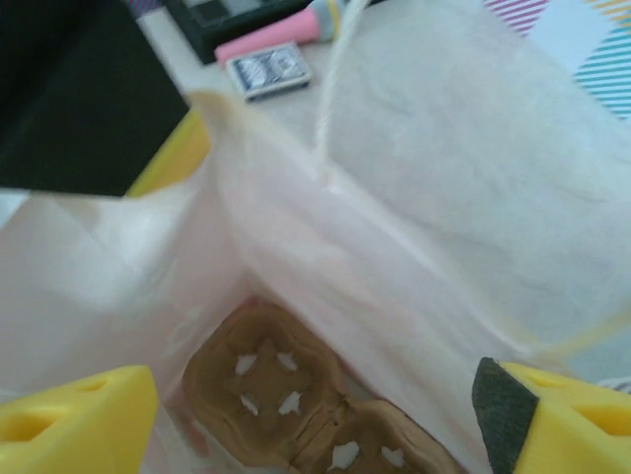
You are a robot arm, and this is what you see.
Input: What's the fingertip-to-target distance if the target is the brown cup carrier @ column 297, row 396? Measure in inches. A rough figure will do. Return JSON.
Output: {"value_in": 10}
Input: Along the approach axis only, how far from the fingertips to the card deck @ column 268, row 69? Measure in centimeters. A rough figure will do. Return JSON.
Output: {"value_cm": 44}
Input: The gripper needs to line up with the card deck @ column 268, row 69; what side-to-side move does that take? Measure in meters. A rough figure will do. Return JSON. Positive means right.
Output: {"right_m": -0.06}
